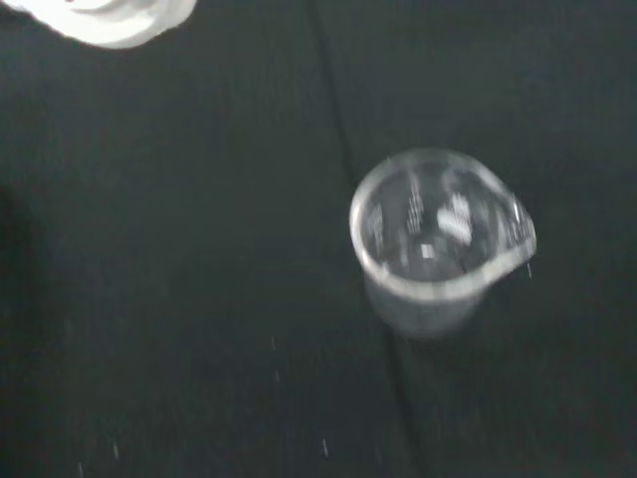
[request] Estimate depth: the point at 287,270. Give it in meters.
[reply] 0.283 m or so.
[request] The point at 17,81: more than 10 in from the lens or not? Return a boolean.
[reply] true
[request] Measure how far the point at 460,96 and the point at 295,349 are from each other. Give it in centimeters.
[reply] Looks like 14.9 cm.
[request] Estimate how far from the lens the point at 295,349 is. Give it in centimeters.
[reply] Roughly 26.9 cm from the viewpoint.
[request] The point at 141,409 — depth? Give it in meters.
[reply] Around 0.268 m.
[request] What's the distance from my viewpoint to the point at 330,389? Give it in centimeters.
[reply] It's roughly 26.2 cm from the lens.
